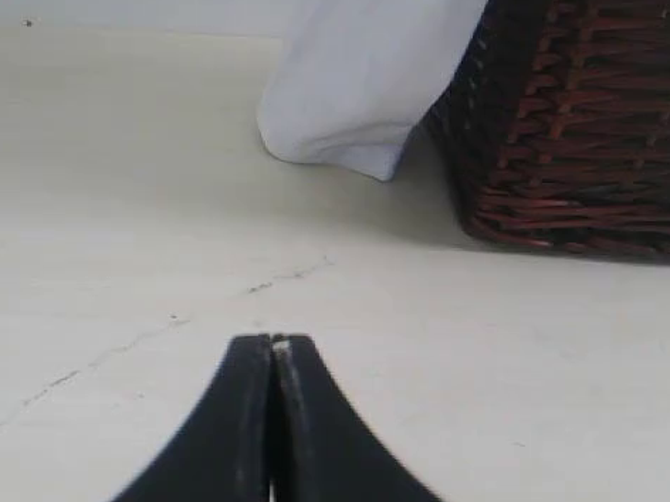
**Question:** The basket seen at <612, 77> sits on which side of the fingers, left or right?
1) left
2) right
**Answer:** 2) right

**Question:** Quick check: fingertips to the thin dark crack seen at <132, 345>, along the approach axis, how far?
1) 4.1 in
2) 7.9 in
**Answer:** 2) 7.9 in

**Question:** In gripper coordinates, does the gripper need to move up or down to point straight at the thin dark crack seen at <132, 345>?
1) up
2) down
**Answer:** 2) down

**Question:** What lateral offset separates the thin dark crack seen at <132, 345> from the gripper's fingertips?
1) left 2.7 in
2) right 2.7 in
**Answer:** 1) left 2.7 in

